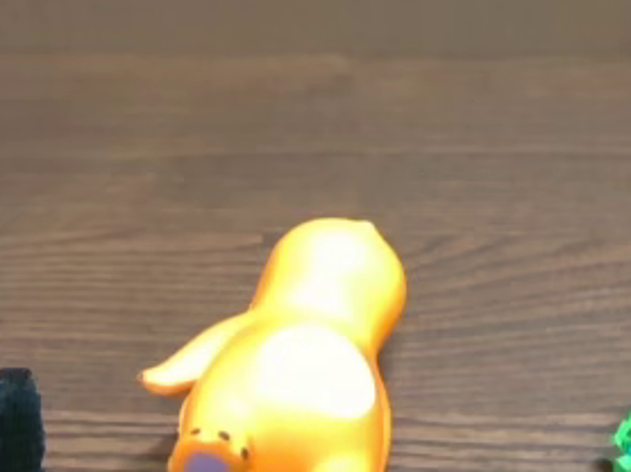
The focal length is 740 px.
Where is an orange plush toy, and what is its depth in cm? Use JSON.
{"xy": [278, 461], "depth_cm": 20.9}
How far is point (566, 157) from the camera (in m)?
0.471
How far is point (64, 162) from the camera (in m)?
0.464
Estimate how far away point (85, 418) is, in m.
0.293
